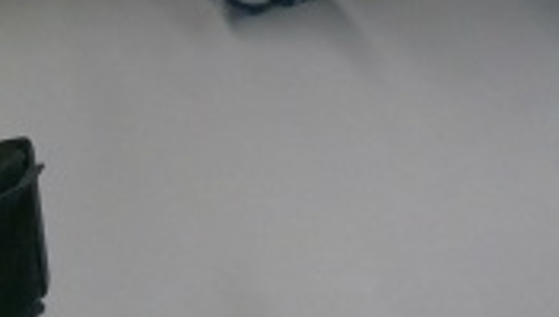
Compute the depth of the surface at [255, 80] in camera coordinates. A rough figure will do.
27 cm.
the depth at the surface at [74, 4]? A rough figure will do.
33 cm.
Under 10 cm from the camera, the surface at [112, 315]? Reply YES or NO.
NO.
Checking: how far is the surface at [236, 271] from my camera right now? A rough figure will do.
20 cm.
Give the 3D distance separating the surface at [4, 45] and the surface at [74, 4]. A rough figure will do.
4 cm.
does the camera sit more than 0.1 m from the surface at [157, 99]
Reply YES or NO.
YES.
